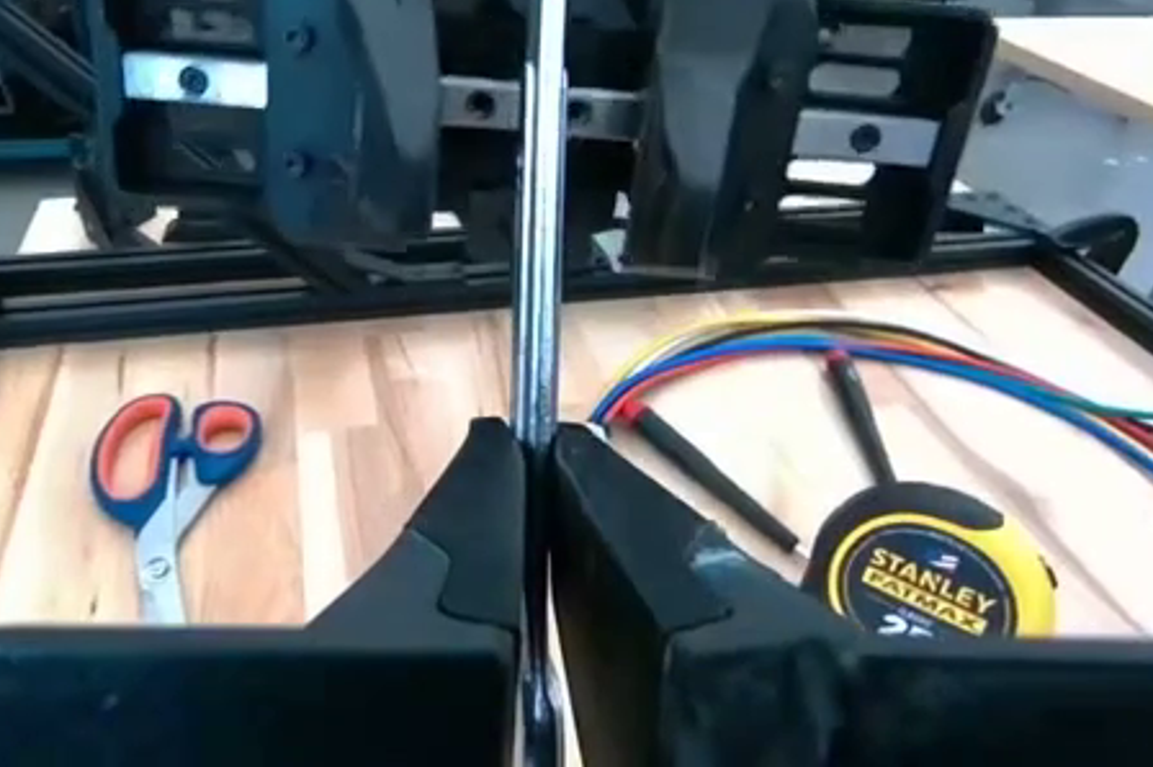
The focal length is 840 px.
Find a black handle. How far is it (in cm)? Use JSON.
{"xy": [657, 431], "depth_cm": 43.3}
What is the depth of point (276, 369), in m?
0.48
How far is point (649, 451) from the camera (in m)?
0.43
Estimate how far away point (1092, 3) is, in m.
2.79
